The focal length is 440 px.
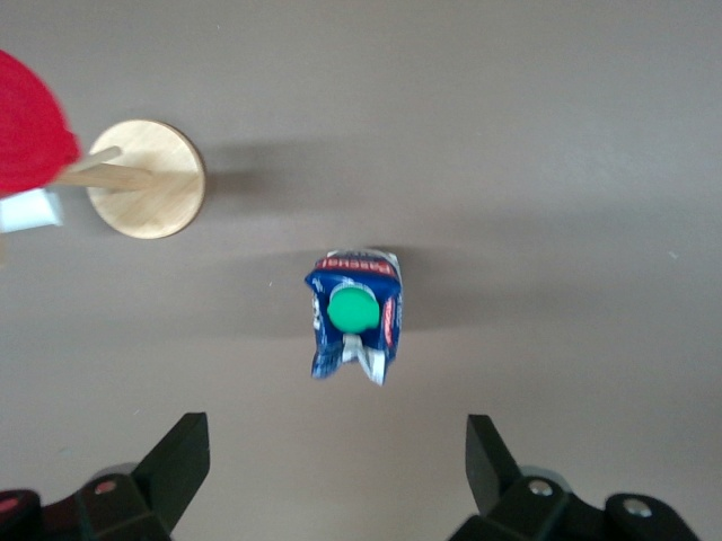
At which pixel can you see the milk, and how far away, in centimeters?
(355, 315), 29.0 centimeters

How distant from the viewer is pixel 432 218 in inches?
18.46

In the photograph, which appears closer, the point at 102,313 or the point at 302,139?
the point at 302,139

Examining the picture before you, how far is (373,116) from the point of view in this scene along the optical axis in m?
0.453

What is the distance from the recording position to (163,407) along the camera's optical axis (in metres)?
0.506

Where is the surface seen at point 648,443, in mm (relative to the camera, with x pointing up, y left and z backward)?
(-197, -331, -506)

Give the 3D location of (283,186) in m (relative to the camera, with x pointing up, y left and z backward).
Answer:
(0.095, 0.086, -0.465)

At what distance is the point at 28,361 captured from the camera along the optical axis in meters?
0.498

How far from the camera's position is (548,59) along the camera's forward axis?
0.443m

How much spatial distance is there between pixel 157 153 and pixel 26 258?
0.639ft

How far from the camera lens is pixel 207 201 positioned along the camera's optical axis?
0.468 metres

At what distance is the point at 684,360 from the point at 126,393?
2.096 ft

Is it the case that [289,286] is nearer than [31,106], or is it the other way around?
[31,106]

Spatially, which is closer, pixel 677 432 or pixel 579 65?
pixel 579 65

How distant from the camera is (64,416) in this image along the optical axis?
1.668ft

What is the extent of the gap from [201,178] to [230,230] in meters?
0.061

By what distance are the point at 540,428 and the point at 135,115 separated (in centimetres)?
56.6

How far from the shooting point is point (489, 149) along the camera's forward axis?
1.500 feet
